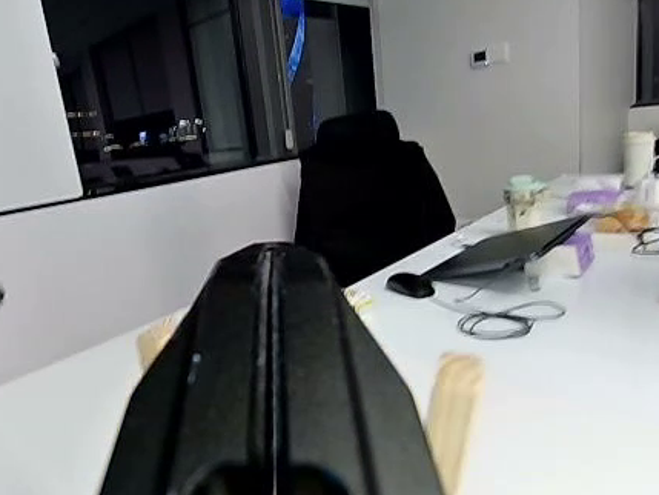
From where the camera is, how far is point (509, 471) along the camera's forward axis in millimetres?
471

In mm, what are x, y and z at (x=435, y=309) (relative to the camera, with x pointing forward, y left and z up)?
(844, -184, -109)

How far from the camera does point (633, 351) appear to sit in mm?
664

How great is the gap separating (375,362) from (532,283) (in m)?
0.924

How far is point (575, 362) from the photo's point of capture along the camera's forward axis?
0.649 m

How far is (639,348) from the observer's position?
26.47 inches

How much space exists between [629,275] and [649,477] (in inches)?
21.95

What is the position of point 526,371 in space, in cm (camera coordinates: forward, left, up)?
(63.7, -25.2, -15.9)

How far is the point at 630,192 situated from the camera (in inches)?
52.39

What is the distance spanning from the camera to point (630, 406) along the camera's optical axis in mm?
553

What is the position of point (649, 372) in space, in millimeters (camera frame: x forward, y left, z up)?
(613, -386, -151)

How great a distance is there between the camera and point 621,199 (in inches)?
50.83

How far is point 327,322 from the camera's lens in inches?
2.82

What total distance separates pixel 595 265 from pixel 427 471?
1063 mm

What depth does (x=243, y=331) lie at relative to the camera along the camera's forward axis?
0.069m
